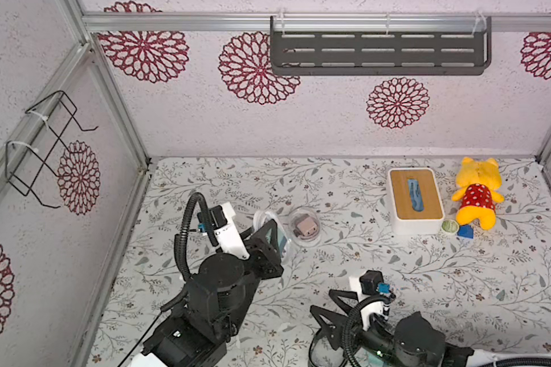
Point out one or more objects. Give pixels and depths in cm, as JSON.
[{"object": "yellow plush bear toy", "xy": [478, 181], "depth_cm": 109.0}]
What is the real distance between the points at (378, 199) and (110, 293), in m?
0.694
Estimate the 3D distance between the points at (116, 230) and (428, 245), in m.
0.824
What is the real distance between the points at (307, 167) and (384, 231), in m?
0.303
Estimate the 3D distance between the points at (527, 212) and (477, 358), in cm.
63.9
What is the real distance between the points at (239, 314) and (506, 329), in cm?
62.1
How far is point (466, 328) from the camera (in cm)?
91.2
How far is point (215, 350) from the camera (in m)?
0.542
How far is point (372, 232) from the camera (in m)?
1.081
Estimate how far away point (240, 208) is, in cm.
112.4
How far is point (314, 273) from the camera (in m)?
1.002
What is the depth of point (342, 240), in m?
1.065
